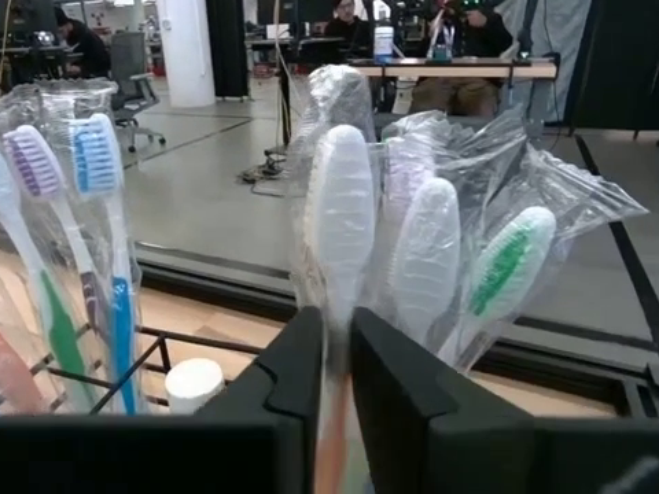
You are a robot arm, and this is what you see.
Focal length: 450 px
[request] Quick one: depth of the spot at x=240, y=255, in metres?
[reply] The spot at x=240, y=255 sits about 2.371 metres away.
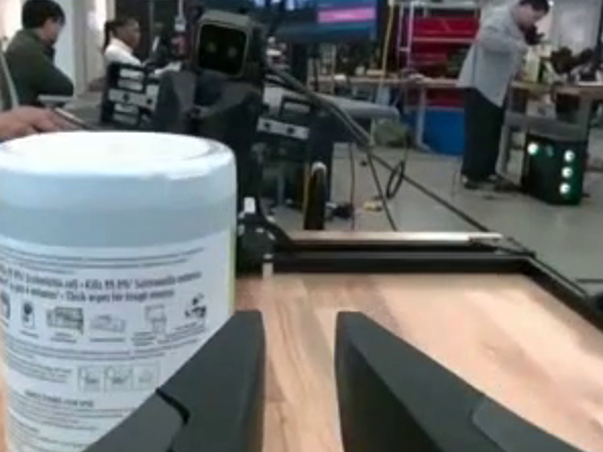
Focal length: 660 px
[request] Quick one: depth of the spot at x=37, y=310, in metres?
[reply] The spot at x=37, y=310 sits about 0.232 metres away.
